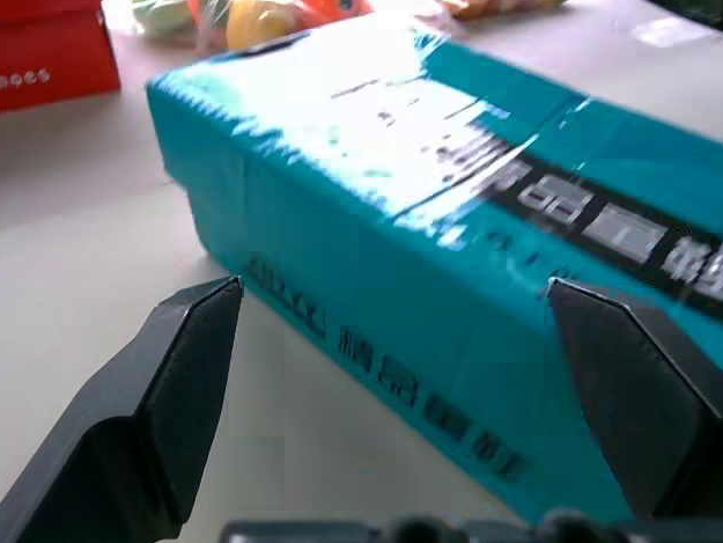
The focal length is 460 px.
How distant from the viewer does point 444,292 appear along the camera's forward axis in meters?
0.114

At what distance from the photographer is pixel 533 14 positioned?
512 millimetres

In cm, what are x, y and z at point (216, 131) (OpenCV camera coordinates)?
(-4.7, -4.5, 14.6)

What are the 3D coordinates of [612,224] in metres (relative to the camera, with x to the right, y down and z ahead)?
(0.074, -0.014, 0.134)

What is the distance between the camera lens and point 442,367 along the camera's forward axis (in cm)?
12.9

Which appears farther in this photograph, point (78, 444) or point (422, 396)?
point (422, 396)

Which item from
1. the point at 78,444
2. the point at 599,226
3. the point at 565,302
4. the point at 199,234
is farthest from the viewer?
the point at 199,234

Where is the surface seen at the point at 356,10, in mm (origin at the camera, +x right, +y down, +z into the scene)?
(-4, -214, 371)

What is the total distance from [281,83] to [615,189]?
0.122m

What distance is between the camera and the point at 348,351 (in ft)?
0.536

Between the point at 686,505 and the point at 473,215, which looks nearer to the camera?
the point at 686,505

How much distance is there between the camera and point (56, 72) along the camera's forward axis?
0.979 ft

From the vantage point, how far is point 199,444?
2.95 inches

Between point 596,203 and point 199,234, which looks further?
point 199,234

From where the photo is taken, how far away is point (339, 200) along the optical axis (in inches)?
4.96

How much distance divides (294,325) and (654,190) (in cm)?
13.7

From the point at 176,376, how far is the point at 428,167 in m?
0.101

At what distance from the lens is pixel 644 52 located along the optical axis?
463 mm

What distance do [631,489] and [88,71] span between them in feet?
1.221

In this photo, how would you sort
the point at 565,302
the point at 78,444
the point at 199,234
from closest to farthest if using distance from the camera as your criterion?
the point at 78,444 → the point at 565,302 → the point at 199,234

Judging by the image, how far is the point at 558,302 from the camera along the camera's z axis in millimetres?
95

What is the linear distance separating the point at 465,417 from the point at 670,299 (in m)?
0.063

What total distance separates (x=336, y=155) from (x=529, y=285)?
6.8 centimetres
